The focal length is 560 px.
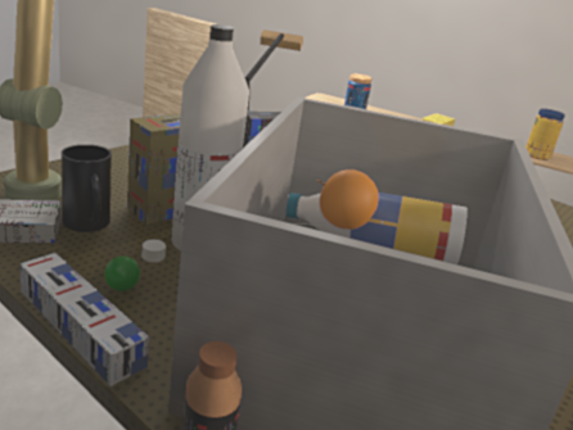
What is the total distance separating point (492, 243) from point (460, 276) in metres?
0.347

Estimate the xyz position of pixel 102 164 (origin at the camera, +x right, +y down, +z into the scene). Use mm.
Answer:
(-258, -70, 768)

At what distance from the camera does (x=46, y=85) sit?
0.795 metres

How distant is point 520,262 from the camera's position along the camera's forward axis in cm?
57.3

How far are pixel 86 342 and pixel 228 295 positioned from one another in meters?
0.194

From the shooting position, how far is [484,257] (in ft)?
2.474

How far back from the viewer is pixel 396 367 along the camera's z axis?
45.1cm

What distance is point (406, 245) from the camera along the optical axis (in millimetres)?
625

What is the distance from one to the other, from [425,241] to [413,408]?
20.4cm

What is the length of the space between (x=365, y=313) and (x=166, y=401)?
0.232 meters

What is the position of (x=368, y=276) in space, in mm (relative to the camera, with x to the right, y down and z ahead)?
(60, 45, 424)

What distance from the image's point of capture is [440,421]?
1.512 ft

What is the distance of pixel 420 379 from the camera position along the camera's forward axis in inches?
17.69

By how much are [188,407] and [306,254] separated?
0.533 ft

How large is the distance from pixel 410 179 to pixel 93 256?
0.448 m

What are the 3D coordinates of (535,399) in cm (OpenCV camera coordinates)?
(18.0, 13.4, 43.2)

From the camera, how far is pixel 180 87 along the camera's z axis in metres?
2.548

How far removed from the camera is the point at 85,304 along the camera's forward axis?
593 millimetres
